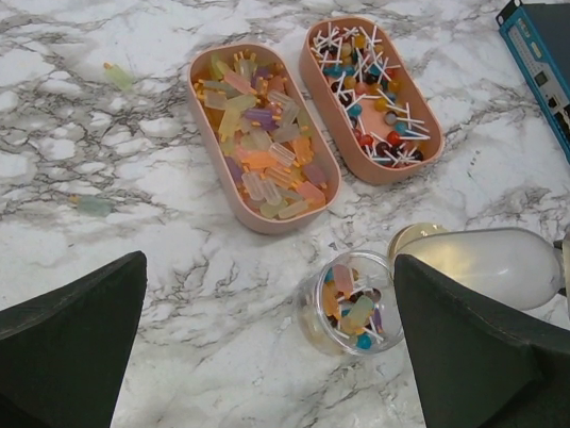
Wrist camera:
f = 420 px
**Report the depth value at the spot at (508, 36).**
About 0.567 meters.

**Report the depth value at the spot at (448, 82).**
About 0.522 meters.

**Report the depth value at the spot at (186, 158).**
About 0.405 meters.

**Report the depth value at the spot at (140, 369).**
About 0.332 meters.

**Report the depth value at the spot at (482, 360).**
About 0.083 meters.

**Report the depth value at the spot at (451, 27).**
About 0.560 meters.

